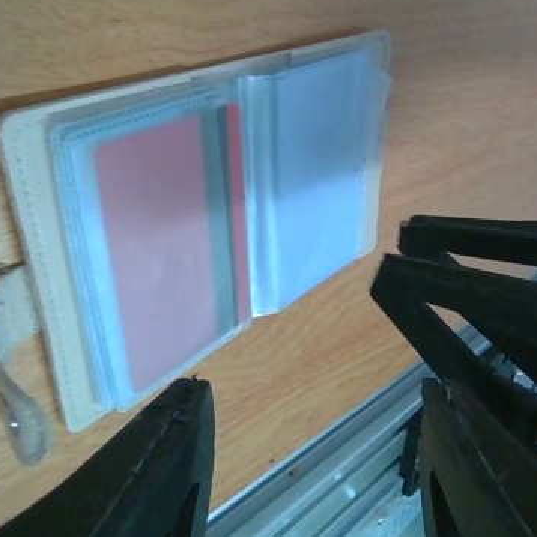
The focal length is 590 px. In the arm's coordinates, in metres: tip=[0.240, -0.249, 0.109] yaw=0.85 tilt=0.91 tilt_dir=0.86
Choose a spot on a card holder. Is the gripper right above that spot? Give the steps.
Card holder: pixel (185, 202)
Where the gripper would land: (22, 233)
Gap right in the picture ~ 0.048 m
Gap up in the picture ~ -0.007 m (measured in the arm's xy plane; from this camera angle, the point appears above the landing spot)
Picture right, in the arm's axes = (cos(yaw), sin(yaw)) = (cos(0.85), sin(0.85)) = (0.660, 0.751)
Picture up, in the arm's axes = (-sin(yaw), cos(yaw)) = (-0.751, 0.660)
Move = gap right * picture right + gap up * picture up = 0.048 * (0.660, 0.751) + (-0.007) * (-0.751, 0.660) = (0.037, 0.031) m
Target = tip + move = (0.240, -0.249) + (0.037, 0.031) = (0.277, -0.218) m
Distance to move = sqrt(0.037**2 + 0.031**2) = 0.048 m
Lined up (within 0.02 m)? 0.048 >= 0.02, so no
